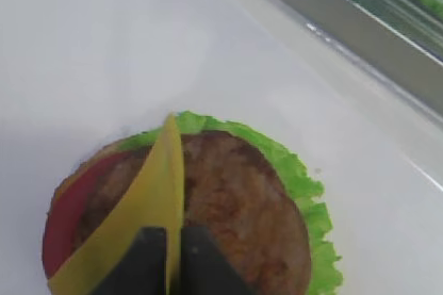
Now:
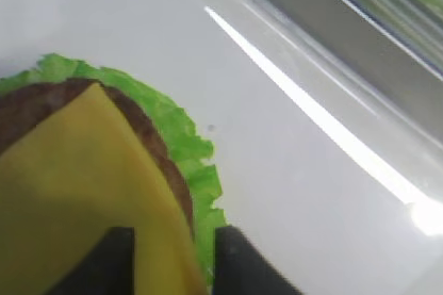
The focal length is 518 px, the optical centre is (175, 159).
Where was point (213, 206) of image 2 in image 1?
[324, 239]
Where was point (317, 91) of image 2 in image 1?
[414, 138]
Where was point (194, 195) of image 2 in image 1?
[309, 228]
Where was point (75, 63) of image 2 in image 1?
[203, 118]
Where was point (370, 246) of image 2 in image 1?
out of view
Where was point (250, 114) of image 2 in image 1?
[353, 159]
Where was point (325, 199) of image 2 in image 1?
[425, 235]
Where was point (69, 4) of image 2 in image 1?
[194, 71]
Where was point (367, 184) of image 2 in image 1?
out of view
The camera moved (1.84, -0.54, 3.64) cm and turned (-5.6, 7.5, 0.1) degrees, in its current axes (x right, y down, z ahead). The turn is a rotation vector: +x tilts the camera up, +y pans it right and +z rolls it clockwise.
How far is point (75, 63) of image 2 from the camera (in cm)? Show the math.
In image 1: (203, 118)
Lens distortion: small
Without the rotation = (203, 118) rotated by (5.6, -7.5, -0.1) degrees = (135, 66)
Parallax in x = 135 - 75 = 60 px
Pixels from centre = 135 - 175 = -40 px
Depth = (focal length · move right - pixels from centre · move ahead) / parallax = (518 · 1.84 - (-40) · 3.64) / 60 = (953.12 - (-145.6)) / 60 = 1098.72 / 60 = 18.3 cm
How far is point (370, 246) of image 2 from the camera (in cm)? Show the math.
In image 1: out of view, so can't triangulate
Depth by eye ≈ 19.4 cm
